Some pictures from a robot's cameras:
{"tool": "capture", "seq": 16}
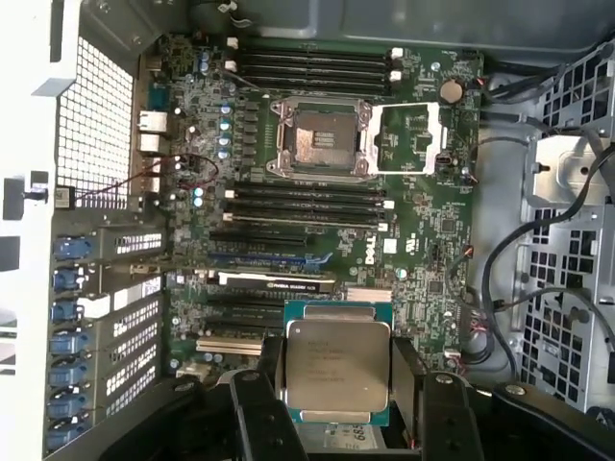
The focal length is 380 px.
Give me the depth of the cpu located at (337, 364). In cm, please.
15.7
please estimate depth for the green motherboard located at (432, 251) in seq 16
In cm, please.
35.5
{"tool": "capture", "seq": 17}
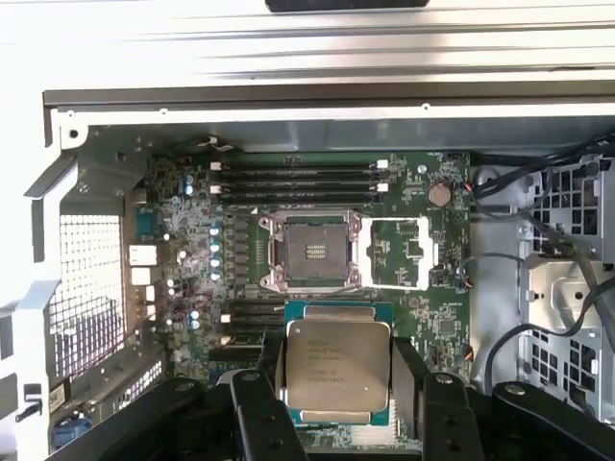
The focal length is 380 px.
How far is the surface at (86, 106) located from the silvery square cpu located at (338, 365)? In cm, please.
18.4
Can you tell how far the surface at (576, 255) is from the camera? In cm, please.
27.3
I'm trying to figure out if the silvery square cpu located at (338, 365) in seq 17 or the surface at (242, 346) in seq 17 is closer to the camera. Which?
silvery square cpu located at (338, 365) in seq 17
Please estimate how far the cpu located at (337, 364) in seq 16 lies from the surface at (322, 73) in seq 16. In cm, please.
27.8
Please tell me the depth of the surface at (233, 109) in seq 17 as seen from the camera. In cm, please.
20.0
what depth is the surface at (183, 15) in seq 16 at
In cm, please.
32.0
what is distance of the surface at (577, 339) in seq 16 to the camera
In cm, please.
29.4
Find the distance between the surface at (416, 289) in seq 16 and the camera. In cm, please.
36.0
